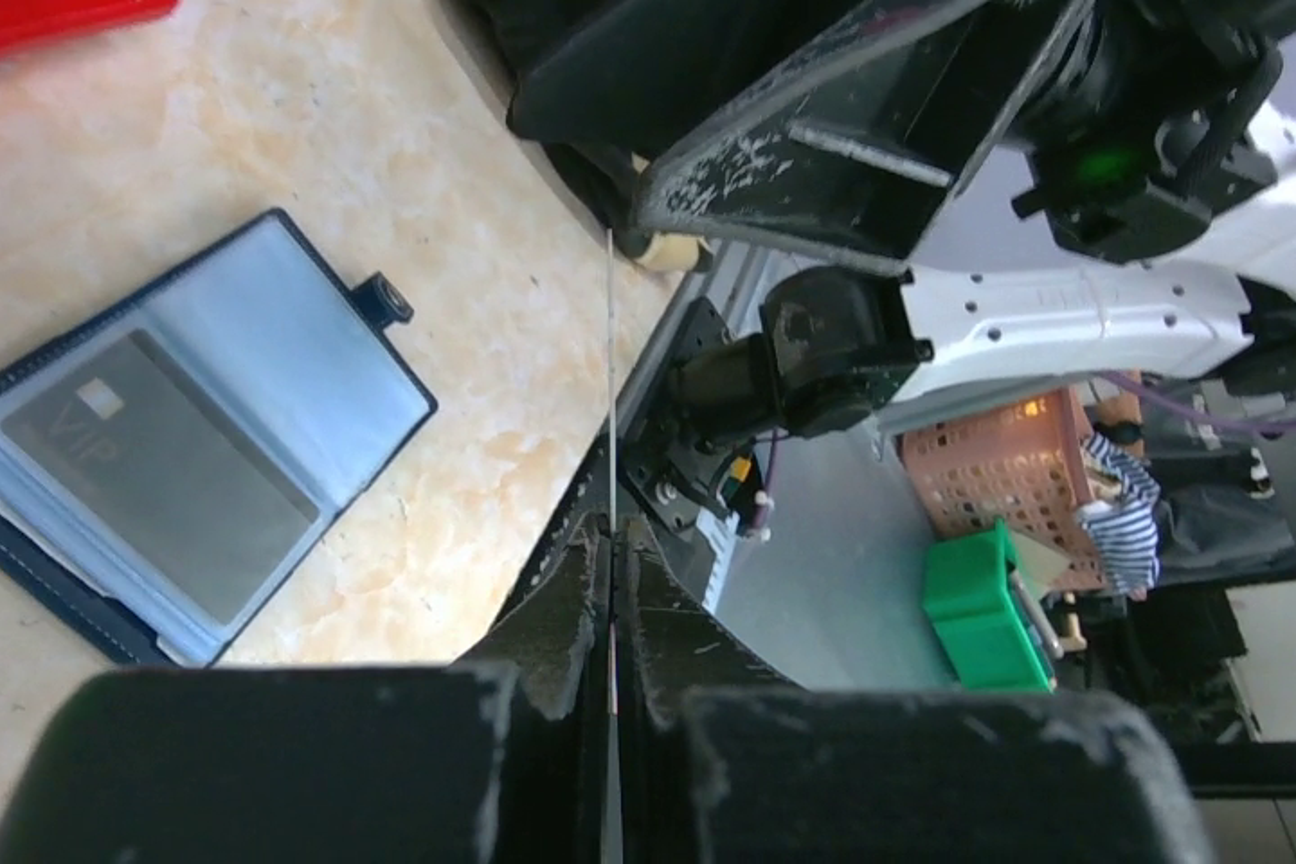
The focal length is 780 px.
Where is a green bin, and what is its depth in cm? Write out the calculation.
Position in the image: (969, 607)
Opposite edges: (937, 632), (1016, 607)
Apparent size = √((1016 − 937)² + (632 − 607)²) = 83 px
Physical size ≈ 7.8 cm
Depth = focal length × physical size ÷ apparent size = 780 × 7.8 ÷ 83 = 73.3 cm
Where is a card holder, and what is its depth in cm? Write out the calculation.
Position in the image: (238, 373)
Opposite edges: (19, 582), (313, 250)
Apparent size = √((313 − 19)² + (582 − 250)²) = 443 px
Physical size ≈ 15.3 cm
Depth = focal length × physical size ÷ apparent size = 780 × 15.3 ÷ 443 = 26.9 cm
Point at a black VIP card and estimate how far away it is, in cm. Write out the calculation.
Position in the image: (126, 432)
Opposite edges: (65, 374), (275, 565)
Apparent size = √((275 − 65)² + (565 − 374)²) = 284 px
Physical size ≈ 8.5 cm
Depth = focal length × physical size ÷ apparent size = 780 × 8.5 ÷ 284 = 23.3 cm
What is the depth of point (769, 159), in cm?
15.3
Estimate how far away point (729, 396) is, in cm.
47.1
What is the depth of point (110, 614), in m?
0.22
